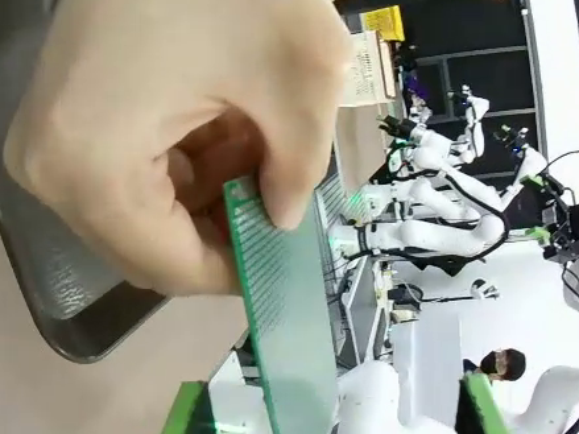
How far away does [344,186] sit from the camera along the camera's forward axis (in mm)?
1798

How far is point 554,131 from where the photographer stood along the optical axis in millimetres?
5536

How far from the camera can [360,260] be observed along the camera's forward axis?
7.573 feet

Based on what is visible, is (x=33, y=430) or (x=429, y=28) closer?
(x=33, y=430)

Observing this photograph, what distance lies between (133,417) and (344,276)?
159.8 centimetres

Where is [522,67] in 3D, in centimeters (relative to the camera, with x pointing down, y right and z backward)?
(-202.2, 304.1, -557.0)

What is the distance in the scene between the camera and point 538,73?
5.39 meters

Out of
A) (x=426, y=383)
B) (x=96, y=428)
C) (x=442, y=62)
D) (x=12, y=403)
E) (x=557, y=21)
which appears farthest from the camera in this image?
(x=442, y=62)

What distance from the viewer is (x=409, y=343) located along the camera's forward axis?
2430 millimetres

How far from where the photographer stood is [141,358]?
1.963ft

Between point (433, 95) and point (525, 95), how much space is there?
1282 millimetres

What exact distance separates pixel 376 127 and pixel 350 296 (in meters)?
1.03

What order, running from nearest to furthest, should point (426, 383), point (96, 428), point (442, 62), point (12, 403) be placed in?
point (12, 403) < point (96, 428) < point (426, 383) < point (442, 62)

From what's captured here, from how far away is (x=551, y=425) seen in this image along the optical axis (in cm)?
78.3

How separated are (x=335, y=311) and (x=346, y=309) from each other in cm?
9.4

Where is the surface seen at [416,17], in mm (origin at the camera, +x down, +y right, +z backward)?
(-2728, 1663, -5928)

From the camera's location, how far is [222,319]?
816 mm

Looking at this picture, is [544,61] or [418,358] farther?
[544,61]

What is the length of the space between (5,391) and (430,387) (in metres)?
2.11

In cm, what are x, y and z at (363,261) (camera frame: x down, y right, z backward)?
(22.2, 36.5, -233.4)

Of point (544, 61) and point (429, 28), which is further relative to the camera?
point (429, 28)

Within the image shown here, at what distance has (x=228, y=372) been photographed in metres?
1.04
